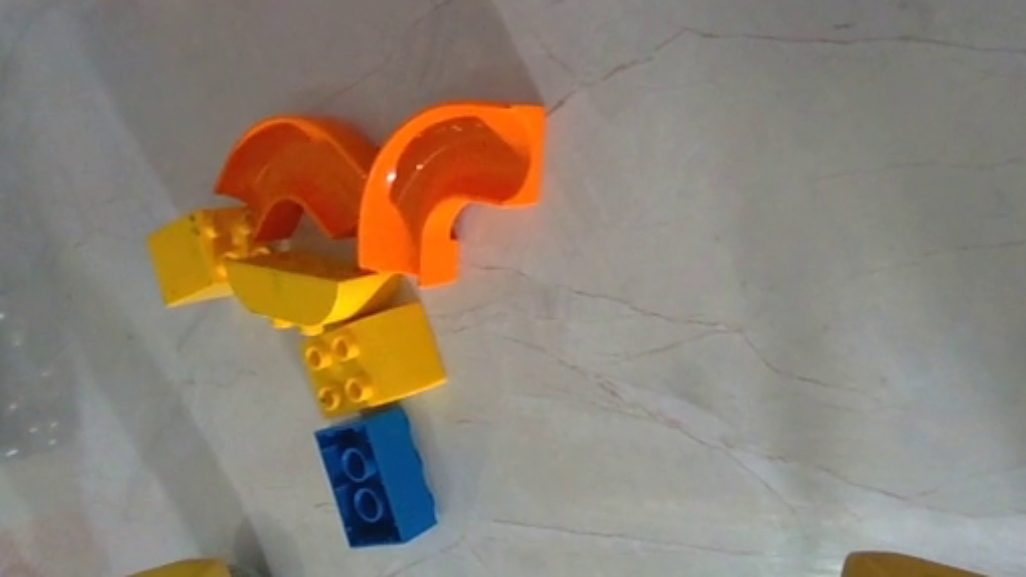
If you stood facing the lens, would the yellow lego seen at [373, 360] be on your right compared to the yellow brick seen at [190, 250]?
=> No.
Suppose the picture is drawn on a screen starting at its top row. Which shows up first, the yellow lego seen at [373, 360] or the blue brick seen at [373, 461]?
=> The yellow lego.
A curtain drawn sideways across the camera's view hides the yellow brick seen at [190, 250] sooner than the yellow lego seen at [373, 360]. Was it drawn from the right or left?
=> Left.
